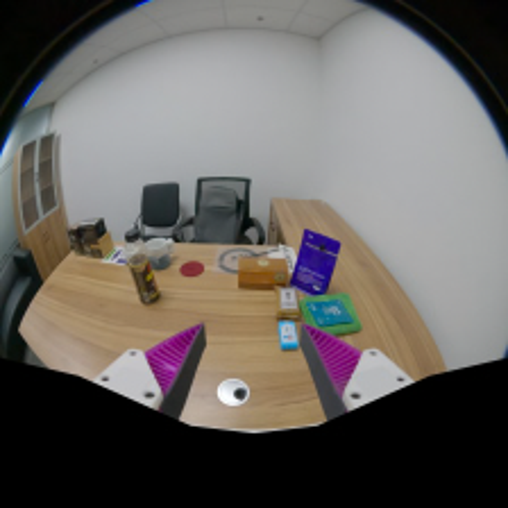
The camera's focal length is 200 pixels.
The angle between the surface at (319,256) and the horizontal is 78°.
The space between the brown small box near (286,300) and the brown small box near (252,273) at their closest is 22mm.
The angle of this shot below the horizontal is 32°.
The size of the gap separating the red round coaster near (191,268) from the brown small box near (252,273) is 148mm.
